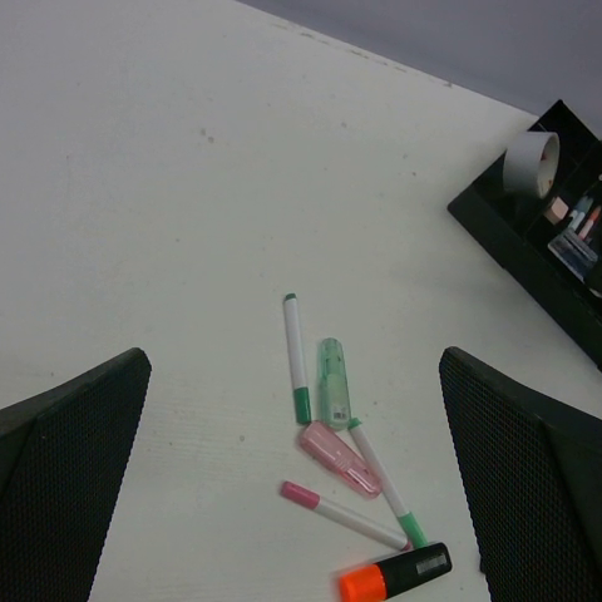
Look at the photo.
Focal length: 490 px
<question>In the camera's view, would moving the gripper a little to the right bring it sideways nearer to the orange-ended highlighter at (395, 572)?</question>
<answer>yes</answer>
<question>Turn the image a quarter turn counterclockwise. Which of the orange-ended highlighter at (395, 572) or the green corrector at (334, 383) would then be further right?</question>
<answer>the orange-ended highlighter</answer>
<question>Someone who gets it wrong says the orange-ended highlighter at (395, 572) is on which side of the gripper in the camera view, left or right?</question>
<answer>left</answer>
